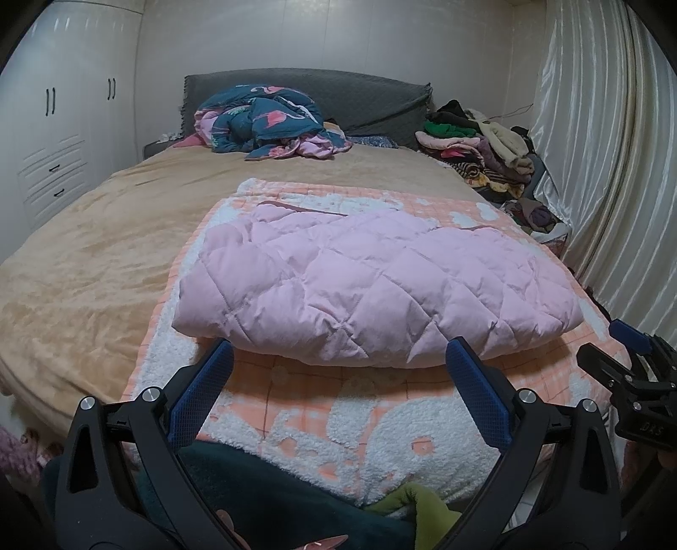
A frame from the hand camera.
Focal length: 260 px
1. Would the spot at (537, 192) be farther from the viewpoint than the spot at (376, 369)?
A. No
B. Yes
B. Yes
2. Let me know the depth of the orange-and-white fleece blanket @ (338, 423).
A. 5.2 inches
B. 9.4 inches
B. 9.4 inches
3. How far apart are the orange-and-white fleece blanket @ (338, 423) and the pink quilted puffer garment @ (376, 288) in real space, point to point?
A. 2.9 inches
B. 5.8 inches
B. 5.8 inches
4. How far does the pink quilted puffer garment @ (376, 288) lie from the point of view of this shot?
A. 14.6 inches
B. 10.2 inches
B. 10.2 inches
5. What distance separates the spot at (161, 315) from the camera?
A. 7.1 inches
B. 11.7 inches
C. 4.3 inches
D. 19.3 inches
B. 11.7 inches
